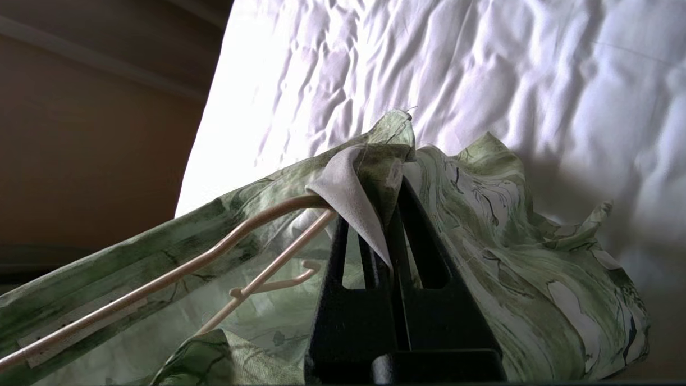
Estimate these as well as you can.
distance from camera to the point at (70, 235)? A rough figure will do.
About 1.33 metres from the camera.

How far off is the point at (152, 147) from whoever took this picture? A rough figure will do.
1.49 metres from the camera.

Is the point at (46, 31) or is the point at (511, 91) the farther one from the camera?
The point at (46, 31) is deeper.

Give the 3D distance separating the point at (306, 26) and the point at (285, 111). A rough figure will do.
Somewhere around 0.15 metres.

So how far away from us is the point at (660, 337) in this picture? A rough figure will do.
Close to 0.27 metres.

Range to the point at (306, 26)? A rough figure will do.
0.62 metres from the camera.

